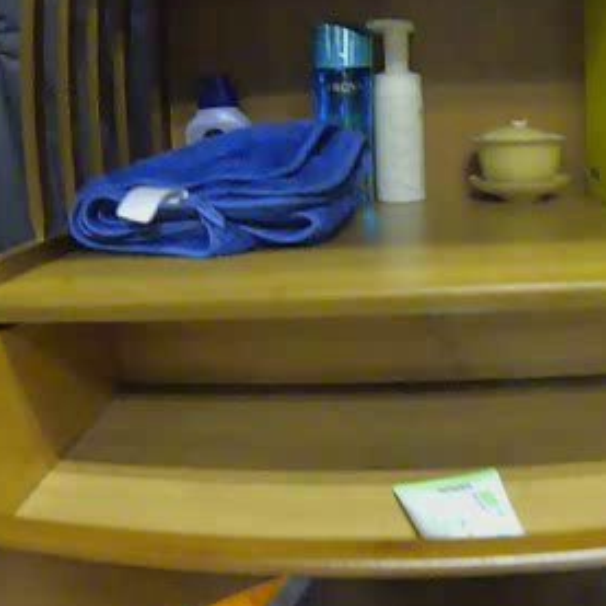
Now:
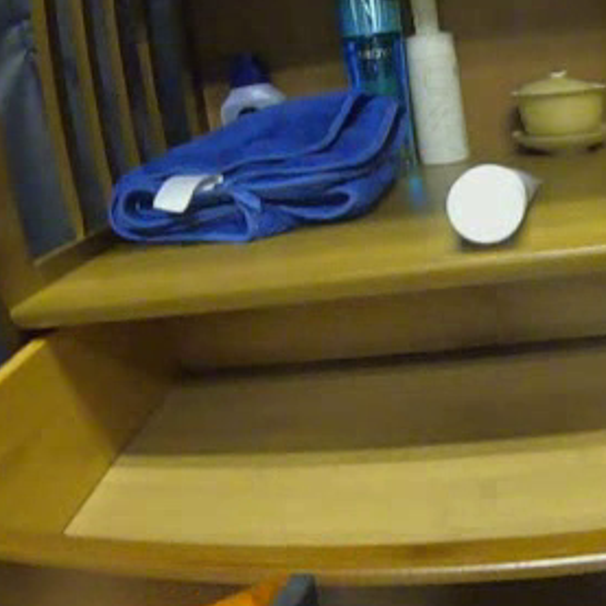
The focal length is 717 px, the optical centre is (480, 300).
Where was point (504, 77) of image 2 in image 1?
[466, 122]
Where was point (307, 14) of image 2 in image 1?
[282, 41]
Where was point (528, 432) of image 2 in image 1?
[468, 462]
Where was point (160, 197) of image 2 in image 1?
[124, 207]
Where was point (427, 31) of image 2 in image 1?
[397, 70]
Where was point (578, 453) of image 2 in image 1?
[517, 485]
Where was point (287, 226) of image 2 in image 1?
[248, 246]
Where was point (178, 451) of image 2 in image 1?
[118, 462]
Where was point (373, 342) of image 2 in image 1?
[317, 368]
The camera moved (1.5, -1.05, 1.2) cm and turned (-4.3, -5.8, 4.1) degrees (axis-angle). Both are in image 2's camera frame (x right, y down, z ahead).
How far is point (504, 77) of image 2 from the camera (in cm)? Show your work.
Match in image 1: (466, 122)
Lens distortion: too large to triangulate
Depth ≈ 69.2 cm
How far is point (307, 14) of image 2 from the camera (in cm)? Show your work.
Match in image 1: (282, 41)
Lens distortion: too large to triangulate
Depth ≈ 66.8 cm
